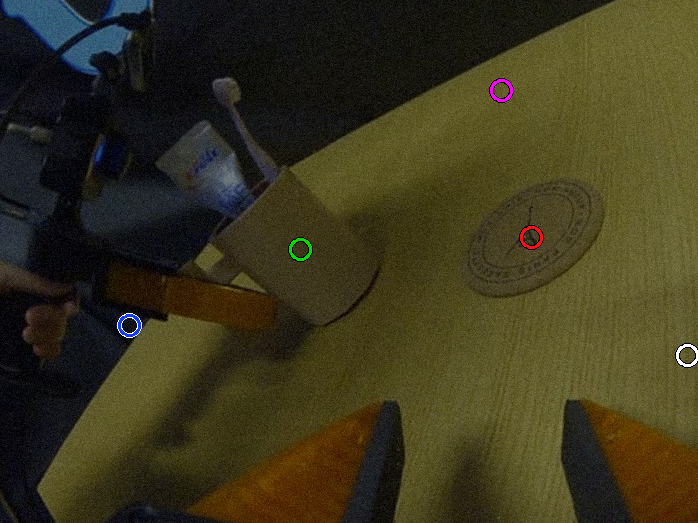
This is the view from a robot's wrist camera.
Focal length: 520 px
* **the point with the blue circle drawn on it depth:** 115.9 centimeters
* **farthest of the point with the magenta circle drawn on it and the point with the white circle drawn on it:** The point with the magenta circle drawn on it
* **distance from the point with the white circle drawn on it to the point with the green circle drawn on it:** 22.5 centimeters
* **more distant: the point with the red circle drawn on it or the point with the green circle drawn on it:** The point with the green circle drawn on it
